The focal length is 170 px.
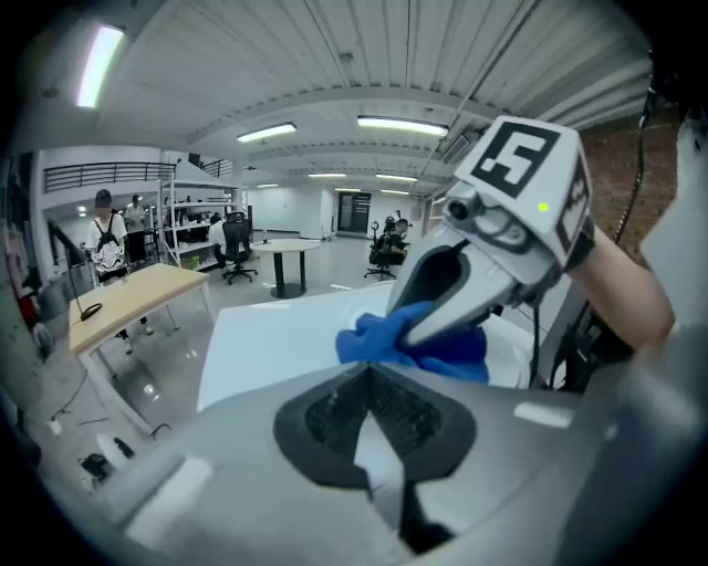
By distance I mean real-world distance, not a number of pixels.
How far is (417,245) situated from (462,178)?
69 mm

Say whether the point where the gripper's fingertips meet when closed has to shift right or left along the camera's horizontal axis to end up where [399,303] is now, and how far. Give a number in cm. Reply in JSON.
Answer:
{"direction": "right", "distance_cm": 2.7}

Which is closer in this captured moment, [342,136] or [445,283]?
[445,283]

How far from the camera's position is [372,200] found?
495.6 cm

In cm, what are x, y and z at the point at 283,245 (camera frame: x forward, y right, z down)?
(205.6, -102.4, -46.5)

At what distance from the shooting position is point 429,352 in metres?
0.117

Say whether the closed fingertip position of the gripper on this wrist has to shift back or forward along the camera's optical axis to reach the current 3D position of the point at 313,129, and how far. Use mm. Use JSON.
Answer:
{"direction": "forward", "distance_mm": 2310}

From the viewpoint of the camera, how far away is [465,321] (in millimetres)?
97

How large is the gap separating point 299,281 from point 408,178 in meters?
4.138

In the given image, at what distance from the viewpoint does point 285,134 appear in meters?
2.507

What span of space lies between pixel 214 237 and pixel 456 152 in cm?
428.5

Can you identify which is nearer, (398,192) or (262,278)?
(262,278)

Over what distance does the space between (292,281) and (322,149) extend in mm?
3109

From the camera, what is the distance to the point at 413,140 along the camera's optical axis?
8.520 ft

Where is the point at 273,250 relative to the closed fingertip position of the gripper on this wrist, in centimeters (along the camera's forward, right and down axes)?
(169.6, -103.7, -41.5)

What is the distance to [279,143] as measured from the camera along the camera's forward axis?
2864mm

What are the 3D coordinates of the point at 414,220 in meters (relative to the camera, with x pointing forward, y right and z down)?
(5.046, 1.739, -1.962)

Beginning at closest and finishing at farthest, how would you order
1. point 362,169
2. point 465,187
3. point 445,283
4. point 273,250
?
1. point 465,187
2. point 445,283
3. point 273,250
4. point 362,169

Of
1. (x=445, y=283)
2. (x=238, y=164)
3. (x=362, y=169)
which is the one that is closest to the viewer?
(x=445, y=283)

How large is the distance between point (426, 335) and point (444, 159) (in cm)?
398.7

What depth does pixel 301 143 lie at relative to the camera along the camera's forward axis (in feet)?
9.820

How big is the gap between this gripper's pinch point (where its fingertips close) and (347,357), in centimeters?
2.4

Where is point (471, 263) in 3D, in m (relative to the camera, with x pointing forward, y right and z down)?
(0.103, 0.078, -0.012)

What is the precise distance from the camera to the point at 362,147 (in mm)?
3081

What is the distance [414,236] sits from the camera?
5225 millimetres

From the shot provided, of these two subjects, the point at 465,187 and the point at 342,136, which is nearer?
the point at 465,187

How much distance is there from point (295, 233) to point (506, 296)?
5.808 m
